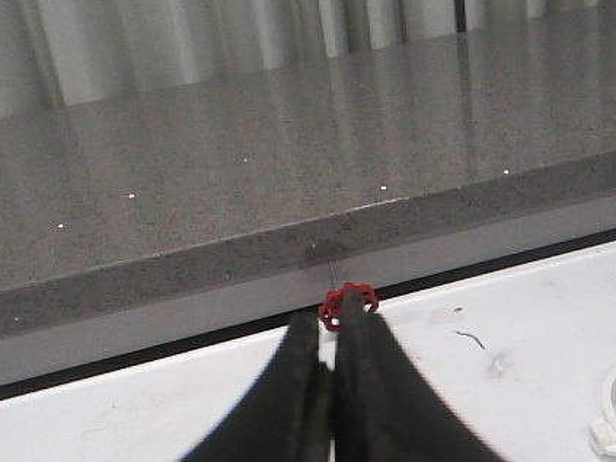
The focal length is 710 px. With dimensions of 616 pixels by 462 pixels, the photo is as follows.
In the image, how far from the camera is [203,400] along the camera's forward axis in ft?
1.851

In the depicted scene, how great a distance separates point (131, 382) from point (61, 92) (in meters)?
0.696

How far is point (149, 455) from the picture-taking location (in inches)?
20.46

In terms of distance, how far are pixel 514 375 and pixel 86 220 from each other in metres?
0.412

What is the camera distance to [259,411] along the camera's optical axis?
0.088m

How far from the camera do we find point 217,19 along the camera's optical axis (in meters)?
1.163

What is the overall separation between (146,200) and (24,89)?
554 millimetres

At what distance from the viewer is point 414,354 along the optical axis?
56.8 cm

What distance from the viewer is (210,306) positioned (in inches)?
24.57

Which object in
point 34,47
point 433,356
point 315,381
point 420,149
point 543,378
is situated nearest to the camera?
point 315,381

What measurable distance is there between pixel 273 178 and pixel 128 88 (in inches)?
22.63

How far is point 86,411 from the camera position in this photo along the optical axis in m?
0.577

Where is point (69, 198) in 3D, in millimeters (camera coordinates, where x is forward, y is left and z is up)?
(751, 246, 34)

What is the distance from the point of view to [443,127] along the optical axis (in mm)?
766

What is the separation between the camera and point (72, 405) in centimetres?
58.6

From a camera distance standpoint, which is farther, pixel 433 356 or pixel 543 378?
pixel 433 356

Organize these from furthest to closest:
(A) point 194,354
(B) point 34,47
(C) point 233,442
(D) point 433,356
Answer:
(B) point 34,47 > (A) point 194,354 > (D) point 433,356 > (C) point 233,442

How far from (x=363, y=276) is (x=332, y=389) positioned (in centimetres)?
53.0

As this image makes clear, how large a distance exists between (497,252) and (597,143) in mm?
137

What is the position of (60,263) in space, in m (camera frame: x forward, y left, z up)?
(0.608, 0.205, -0.026)

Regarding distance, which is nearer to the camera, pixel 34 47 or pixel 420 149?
pixel 420 149

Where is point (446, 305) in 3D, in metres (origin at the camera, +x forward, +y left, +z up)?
(0.626, -0.122, -0.065)

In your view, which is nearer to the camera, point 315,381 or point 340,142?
point 315,381
